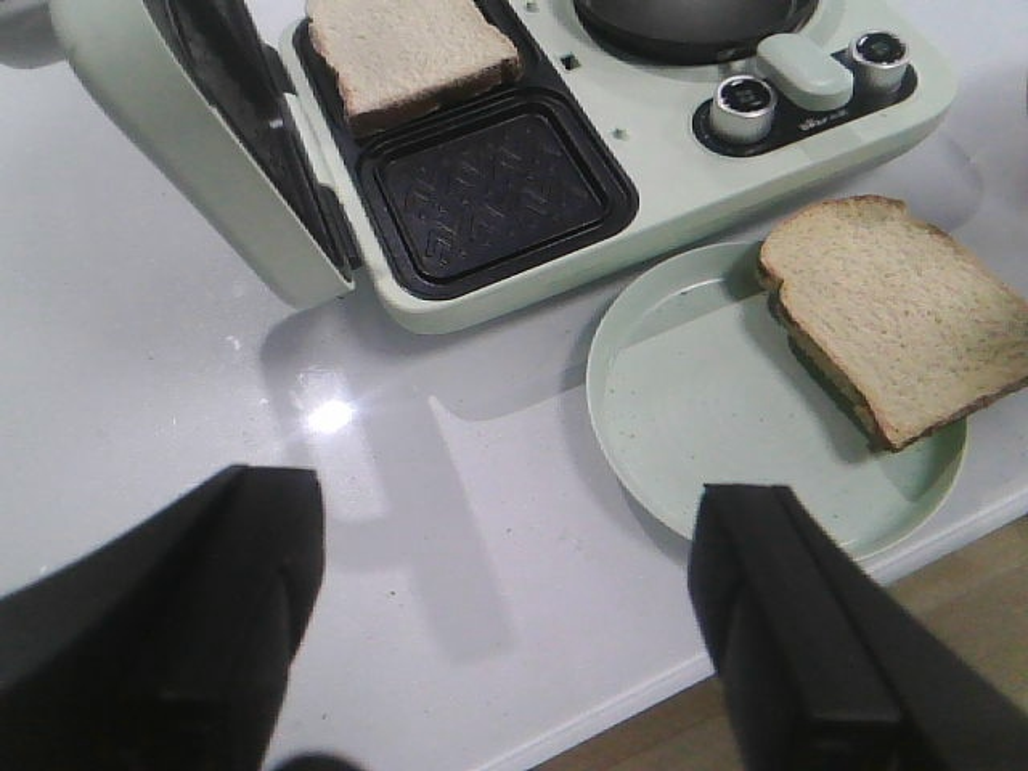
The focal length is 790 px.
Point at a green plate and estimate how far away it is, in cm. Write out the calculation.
Location: (701, 394)
Opposite edges: (615, 300), (894, 542)
Apparent span = √((894 − 615)² + (542 − 300)²) = 369 px
Physical span ≈ 17.9 cm
Distance from the camera = focal length × physical span ÷ apparent span = 790 × 17.9 ÷ 369 = 38.3 cm
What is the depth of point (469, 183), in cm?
44.0
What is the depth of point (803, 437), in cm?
40.0
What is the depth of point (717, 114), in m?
0.423
